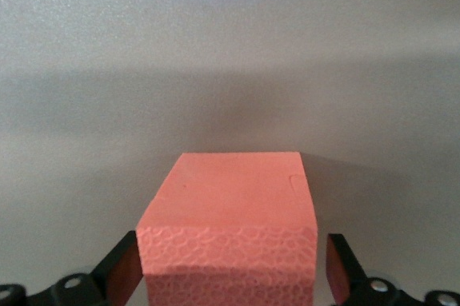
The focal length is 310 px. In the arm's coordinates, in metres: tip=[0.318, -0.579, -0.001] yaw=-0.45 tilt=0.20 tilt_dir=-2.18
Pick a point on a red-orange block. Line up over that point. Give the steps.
Red-orange block: pixel (226, 245)
Where the gripper would land: (237, 245)
Offset right in the image ≈ 0.003 m
Offset up in the image ≈ 0.042 m
Image right, in the arm's axes = (cos(yaw), sin(yaw)) = (cos(-0.45), sin(-0.45)) = (0.900, -0.435)
Image up, in the arm's axes = (-sin(yaw), cos(yaw)) = (0.435, 0.900)
Move = offset right * image right + offset up * image up = 0.003 * (0.900, -0.435) + 0.042 * (0.435, 0.900) = (0.021, 0.036) m
New position = tip + move = (0.318, -0.579) + (0.021, 0.036) = (0.339, -0.543) m
Length of the move = sqrt(0.021^2 + 0.036^2) = 0.042 m
Lined up already (within 0.02 m)? 0.042 >= 0.02, so no
